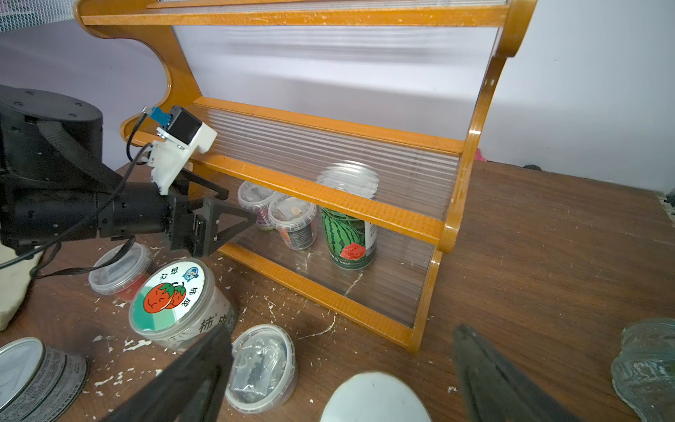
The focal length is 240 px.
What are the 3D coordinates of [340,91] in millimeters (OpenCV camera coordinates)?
(3, -247, 554)

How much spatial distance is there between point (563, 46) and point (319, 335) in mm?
527

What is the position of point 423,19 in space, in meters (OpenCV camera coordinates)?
(0.050, -0.102, 0.140)

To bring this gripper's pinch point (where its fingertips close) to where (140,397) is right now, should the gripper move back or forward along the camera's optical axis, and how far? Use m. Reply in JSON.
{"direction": "back", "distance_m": 0.033}

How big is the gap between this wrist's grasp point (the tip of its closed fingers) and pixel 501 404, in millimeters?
53

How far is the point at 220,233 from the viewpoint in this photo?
0.280m

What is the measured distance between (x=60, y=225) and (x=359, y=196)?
257 mm

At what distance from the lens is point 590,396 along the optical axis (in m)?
0.240

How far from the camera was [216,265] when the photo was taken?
0.384 meters

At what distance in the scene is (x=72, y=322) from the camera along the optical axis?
34.1cm

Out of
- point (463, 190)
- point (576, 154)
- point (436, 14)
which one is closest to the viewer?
point (436, 14)

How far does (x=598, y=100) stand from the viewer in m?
0.373

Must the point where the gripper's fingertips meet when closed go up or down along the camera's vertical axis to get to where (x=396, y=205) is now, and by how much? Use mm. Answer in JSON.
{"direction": "up", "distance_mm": 51}

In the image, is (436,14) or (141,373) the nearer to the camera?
(436,14)

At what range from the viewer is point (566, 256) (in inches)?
13.41

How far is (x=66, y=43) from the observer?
1.705ft

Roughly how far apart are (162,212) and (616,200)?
0.676 meters

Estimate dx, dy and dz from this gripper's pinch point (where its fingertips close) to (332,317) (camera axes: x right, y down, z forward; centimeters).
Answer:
(-0.9, 8.9, 21.9)

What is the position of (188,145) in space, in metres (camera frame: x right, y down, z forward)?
(-0.163, -0.060, 0.256)

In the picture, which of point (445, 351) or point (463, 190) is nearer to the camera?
point (463, 190)

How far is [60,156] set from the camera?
180 millimetres

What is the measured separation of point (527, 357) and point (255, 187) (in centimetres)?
41.0

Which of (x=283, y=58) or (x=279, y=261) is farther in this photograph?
(x=283, y=58)

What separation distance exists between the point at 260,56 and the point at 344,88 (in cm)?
23.5

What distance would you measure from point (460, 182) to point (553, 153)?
0.392 m

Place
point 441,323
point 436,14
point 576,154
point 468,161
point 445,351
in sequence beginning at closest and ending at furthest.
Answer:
point 436,14
point 468,161
point 445,351
point 441,323
point 576,154

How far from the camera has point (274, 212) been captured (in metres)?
0.341
